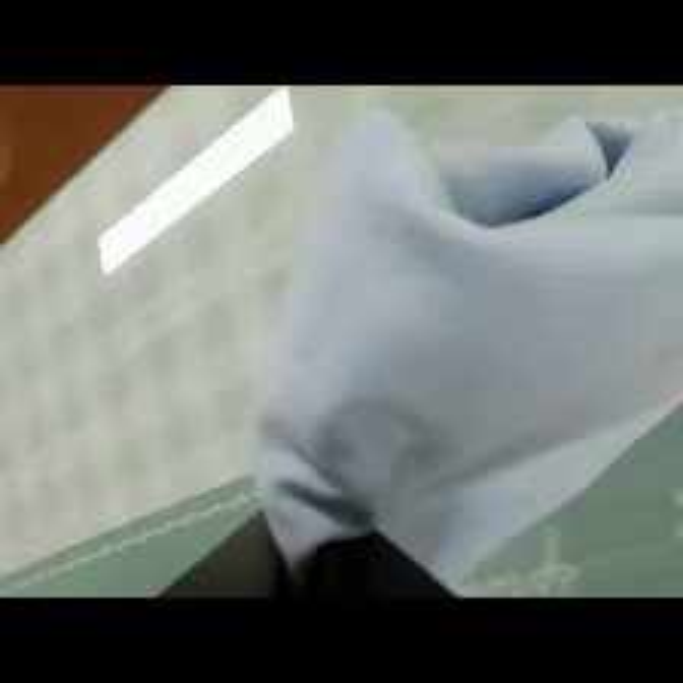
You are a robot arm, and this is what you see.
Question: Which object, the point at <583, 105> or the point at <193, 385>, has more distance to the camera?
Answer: The point at <193, 385>

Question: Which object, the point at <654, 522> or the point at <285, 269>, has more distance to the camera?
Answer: The point at <285, 269>

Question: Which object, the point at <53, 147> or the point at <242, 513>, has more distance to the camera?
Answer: The point at <53, 147>

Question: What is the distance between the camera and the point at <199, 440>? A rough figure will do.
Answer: 64 centimeters

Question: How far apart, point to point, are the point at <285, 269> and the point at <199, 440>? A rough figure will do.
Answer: 18 centimeters

